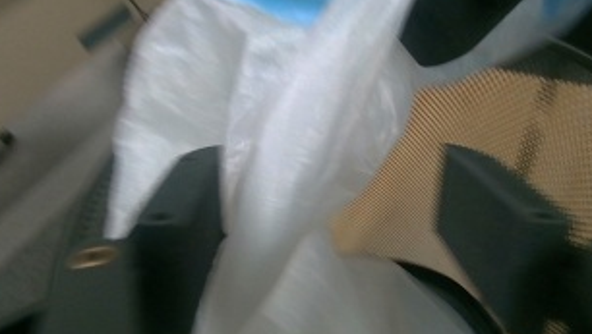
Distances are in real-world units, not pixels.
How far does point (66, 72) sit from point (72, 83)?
63.2 centimetres

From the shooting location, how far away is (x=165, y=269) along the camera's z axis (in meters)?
0.074

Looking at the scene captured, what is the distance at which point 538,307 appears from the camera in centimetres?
7.9

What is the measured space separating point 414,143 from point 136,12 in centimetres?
131.9

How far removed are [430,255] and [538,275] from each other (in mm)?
362

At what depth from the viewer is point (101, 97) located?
70.78 inches

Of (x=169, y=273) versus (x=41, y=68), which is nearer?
(x=169, y=273)

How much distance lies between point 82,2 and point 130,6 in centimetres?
17.6

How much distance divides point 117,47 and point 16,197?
917mm

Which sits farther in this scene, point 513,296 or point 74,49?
point 74,49

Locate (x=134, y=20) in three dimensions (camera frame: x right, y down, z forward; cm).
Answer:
(-58.3, -53.1, 148.4)

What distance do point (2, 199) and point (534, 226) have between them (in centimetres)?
180.9

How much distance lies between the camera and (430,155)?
0.494 m

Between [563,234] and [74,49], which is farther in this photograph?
[74,49]

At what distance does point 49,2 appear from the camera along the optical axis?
1235mm

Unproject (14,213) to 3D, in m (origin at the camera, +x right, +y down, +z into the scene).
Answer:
(-0.981, 0.161, 1.445)

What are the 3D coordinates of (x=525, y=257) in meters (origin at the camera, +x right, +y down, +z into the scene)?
(0.041, 0.016, 0.075)

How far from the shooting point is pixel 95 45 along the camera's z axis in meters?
1.403

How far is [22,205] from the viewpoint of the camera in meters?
1.459

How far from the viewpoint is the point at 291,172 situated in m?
0.097

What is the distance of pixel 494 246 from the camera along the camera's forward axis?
3.31 inches
